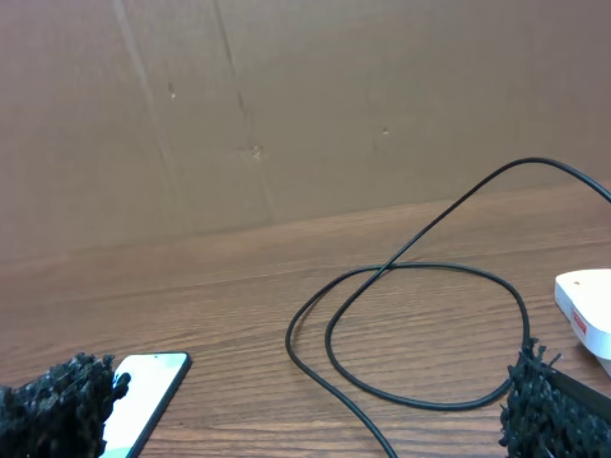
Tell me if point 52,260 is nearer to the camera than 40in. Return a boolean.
true
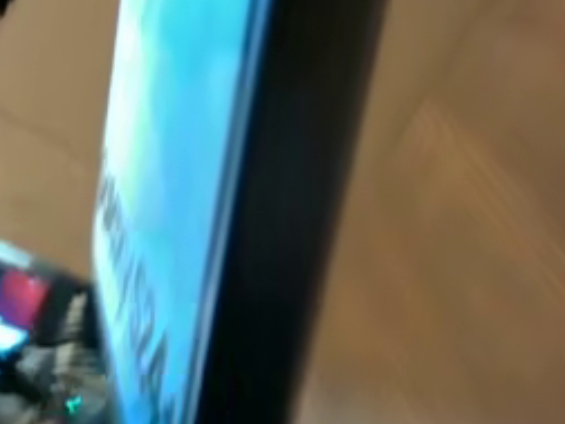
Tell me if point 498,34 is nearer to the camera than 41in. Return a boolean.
true
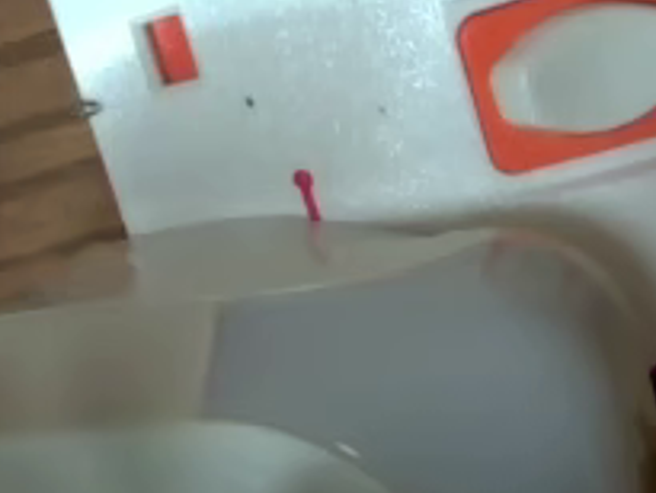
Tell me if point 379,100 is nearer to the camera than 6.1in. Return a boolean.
true
